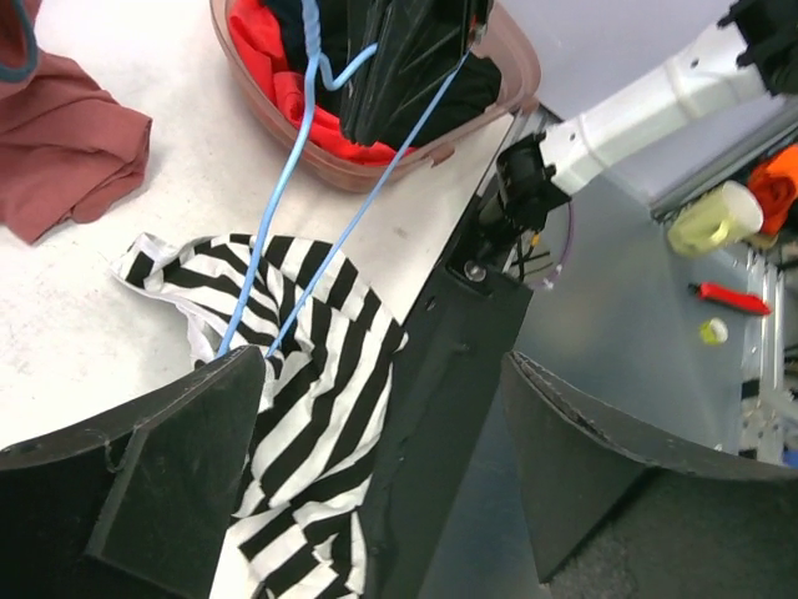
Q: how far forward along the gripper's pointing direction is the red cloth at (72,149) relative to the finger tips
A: 304 mm
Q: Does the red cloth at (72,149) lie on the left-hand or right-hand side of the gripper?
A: Left
